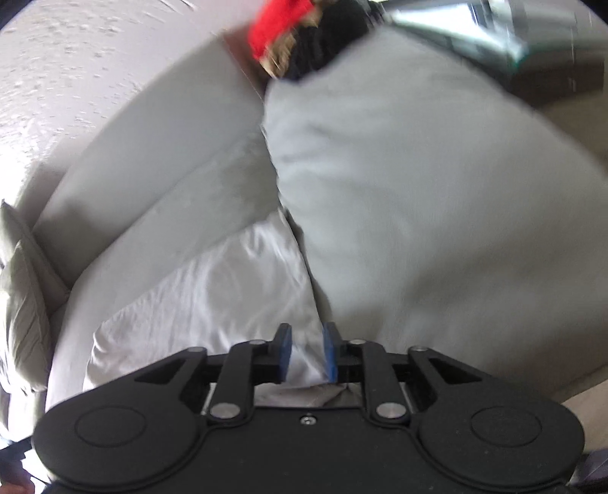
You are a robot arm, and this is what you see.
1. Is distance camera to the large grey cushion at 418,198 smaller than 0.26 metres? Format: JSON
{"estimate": true}
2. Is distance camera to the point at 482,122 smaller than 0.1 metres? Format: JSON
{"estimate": false}
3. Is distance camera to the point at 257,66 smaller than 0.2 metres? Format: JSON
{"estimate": false}
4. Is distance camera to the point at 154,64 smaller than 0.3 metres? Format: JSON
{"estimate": false}
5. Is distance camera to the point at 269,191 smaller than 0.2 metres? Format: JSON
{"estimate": false}
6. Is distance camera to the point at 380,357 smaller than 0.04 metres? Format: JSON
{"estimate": false}
